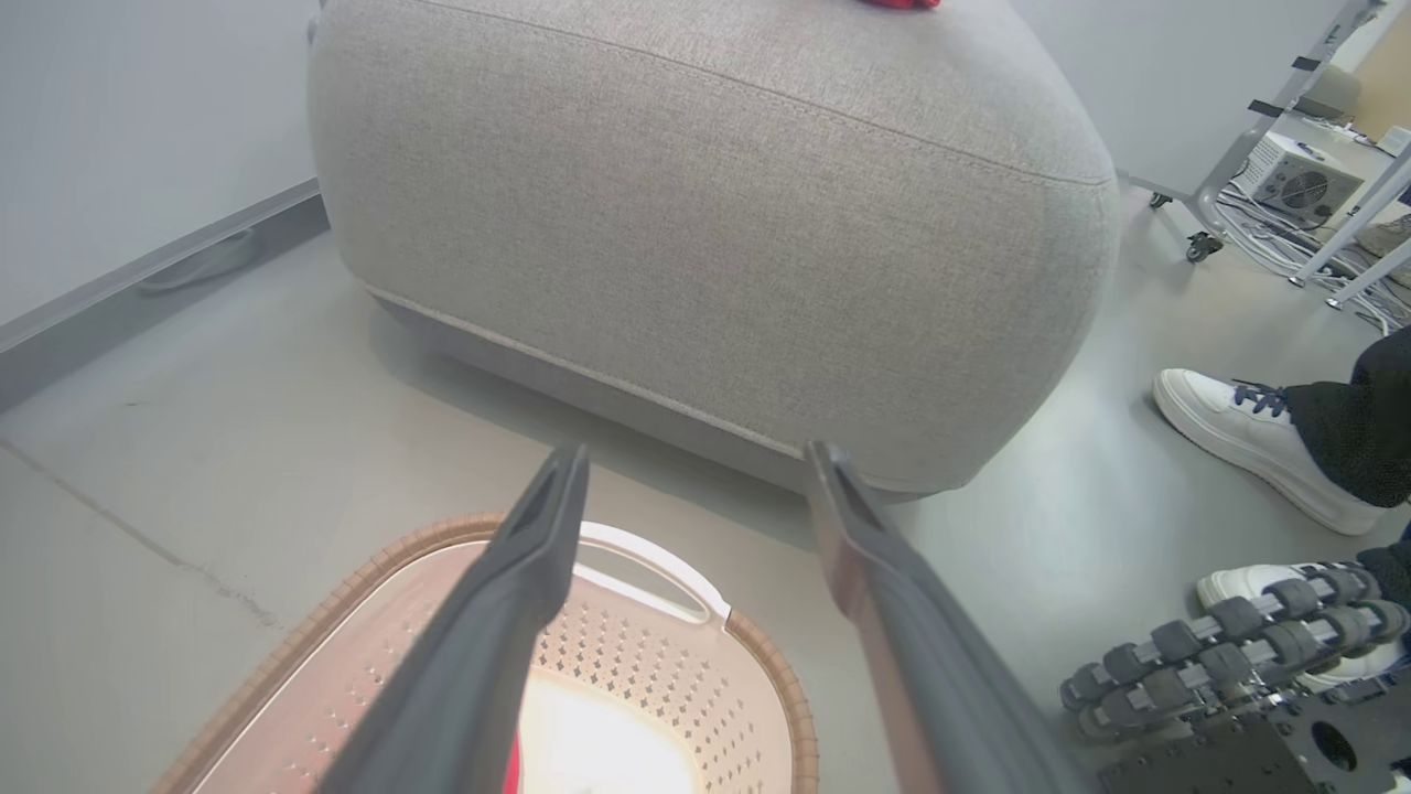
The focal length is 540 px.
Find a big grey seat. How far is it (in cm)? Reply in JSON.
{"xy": [736, 213], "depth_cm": 29.4}
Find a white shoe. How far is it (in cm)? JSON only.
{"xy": [1231, 417], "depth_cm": 61.9}
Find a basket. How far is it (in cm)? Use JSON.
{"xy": [664, 709], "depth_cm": 31.1}
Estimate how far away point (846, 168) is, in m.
0.273
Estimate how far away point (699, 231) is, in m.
0.305
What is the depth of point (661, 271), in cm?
32.8
